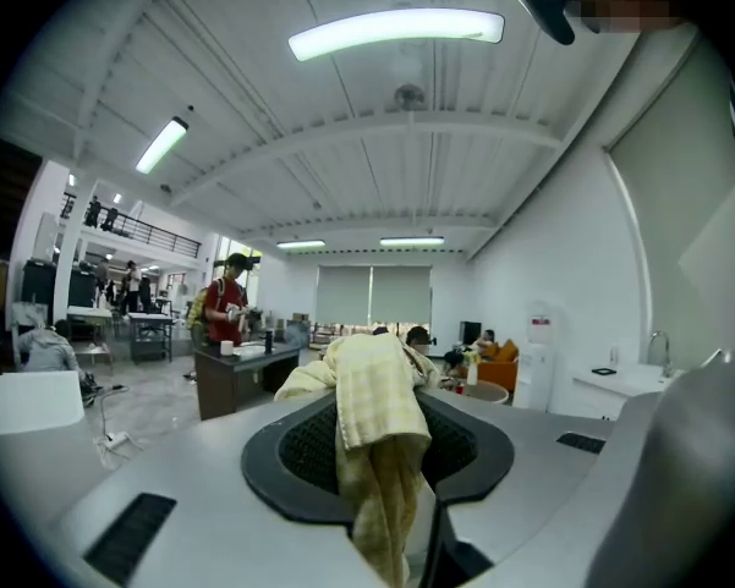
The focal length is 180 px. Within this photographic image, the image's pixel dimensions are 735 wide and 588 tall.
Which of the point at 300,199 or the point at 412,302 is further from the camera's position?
the point at 412,302

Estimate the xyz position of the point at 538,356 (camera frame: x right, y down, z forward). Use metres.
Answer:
(1.728, 0.624, 1.406)

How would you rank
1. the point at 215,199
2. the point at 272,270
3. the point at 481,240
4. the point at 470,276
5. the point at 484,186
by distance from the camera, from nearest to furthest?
the point at 484,186
the point at 215,199
the point at 481,240
the point at 470,276
the point at 272,270

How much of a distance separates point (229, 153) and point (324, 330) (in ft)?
13.56

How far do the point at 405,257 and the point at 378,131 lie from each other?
346.1cm

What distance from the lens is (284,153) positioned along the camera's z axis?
1.55 metres

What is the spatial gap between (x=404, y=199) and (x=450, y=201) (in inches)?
28.25

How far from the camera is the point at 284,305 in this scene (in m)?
4.67

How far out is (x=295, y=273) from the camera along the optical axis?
15.538 feet

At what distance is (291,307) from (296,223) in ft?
7.17

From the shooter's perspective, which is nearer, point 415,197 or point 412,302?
point 415,197

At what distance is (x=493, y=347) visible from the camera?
105.68 inches

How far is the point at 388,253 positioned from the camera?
4676mm

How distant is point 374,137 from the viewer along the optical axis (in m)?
1.57

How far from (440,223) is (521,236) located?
1298 mm

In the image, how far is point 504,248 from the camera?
2.73m

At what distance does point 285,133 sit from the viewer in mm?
1490

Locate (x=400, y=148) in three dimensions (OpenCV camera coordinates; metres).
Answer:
(0.352, -1.584, 1.696)

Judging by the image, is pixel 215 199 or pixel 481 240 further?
pixel 481 240

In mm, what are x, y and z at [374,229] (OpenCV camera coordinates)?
(131, -1178, 3251)

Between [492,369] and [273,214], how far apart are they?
4420 millimetres

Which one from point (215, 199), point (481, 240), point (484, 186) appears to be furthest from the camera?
point (481, 240)

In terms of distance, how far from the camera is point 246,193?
2440 millimetres
